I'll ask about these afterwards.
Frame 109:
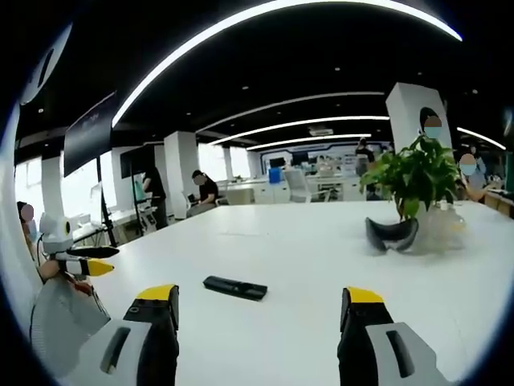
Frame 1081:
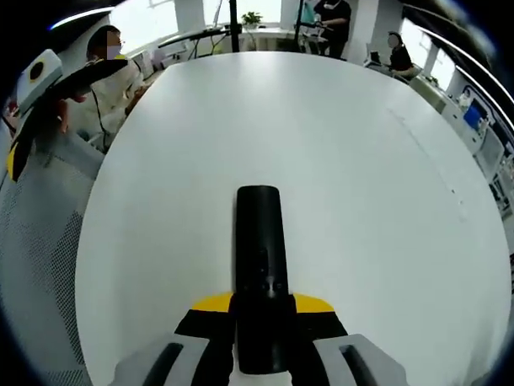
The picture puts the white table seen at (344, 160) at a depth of 0.19 metres.
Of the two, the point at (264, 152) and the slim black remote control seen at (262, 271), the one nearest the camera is the slim black remote control seen at (262, 271).
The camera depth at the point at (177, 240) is 0.14 metres.
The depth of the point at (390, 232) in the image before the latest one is 0.38 metres.
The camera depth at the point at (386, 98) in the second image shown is 0.34 metres.
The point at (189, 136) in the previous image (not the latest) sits 3.84 metres from the camera.
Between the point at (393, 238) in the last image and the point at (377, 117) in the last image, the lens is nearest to the point at (393, 238) in the last image.
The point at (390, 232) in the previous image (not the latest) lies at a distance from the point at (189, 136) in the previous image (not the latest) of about 4.47 metres.
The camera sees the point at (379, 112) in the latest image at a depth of 0.28 metres.
